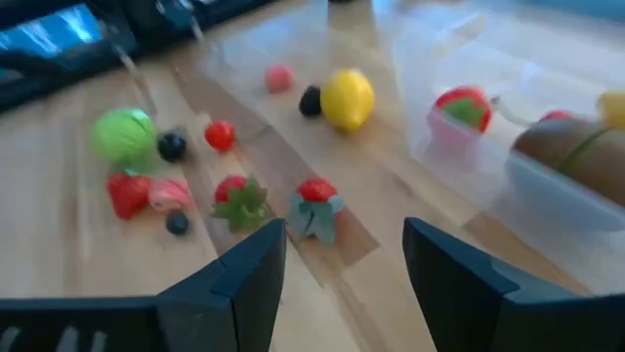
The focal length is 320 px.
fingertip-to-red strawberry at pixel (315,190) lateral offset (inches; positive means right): -0.5
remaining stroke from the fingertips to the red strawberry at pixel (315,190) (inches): 3.1
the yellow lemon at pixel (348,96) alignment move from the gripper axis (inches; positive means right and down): (0.5, -1.1)
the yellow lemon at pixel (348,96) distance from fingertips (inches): 6.0
